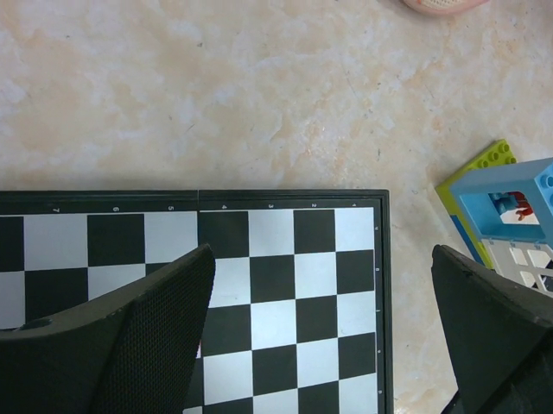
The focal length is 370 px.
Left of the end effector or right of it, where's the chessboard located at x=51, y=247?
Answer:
Left
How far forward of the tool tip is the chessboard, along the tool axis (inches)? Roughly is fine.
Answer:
~2 in
